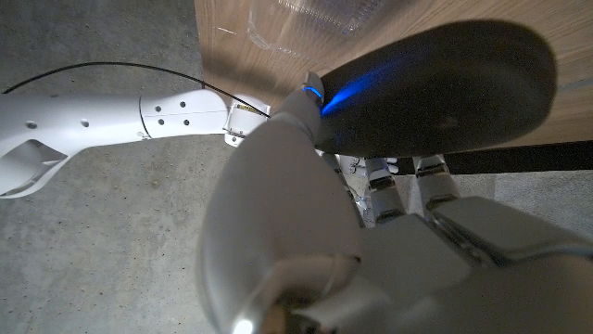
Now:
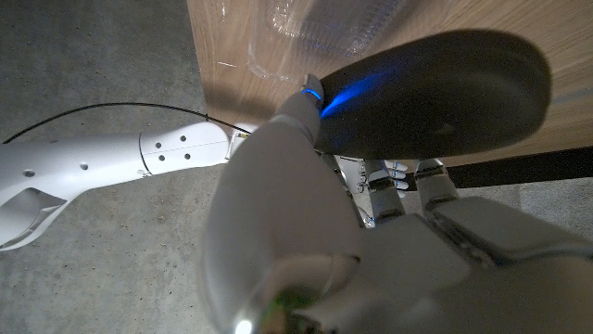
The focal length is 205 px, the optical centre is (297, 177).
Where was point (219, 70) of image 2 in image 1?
[218, 36]
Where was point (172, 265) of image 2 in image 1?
[166, 229]
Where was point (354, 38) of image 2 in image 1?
[351, 15]
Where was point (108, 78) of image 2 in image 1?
[99, 34]
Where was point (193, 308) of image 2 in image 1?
[185, 270]
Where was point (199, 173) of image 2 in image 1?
[193, 142]
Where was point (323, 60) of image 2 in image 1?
[321, 35]
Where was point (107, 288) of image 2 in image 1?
[102, 246]
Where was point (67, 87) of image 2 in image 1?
[55, 40]
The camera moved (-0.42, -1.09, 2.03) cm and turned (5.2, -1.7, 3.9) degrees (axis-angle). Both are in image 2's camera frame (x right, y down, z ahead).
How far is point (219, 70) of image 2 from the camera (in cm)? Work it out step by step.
Same point in image 1: (218, 36)
Lens distortion: small, but non-square pixels can throw off triangulation
Depth by eye ~ 30.6 cm
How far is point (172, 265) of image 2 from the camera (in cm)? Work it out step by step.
Same point in image 1: (166, 229)
Lens distortion: small, but non-square pixels can throw off triangulation
Depth by eye ~ 70.1 cm
